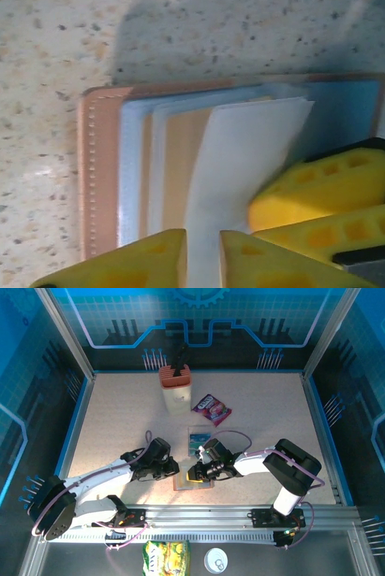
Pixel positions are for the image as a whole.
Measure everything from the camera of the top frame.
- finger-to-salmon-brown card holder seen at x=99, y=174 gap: 2.0 inches
